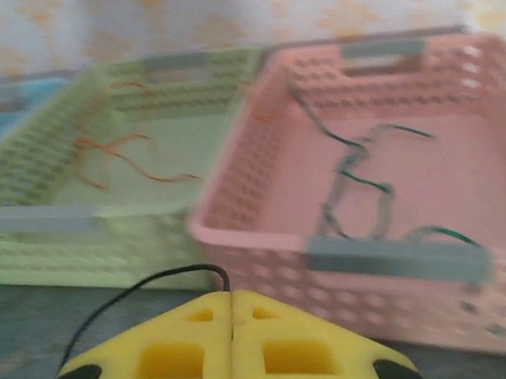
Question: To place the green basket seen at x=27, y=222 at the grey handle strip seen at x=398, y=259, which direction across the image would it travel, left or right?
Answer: right

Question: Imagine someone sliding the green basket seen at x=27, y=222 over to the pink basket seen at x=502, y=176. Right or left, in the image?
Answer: right

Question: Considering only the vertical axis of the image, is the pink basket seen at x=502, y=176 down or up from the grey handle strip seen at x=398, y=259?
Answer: up

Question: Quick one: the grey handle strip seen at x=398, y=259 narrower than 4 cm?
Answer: Yep

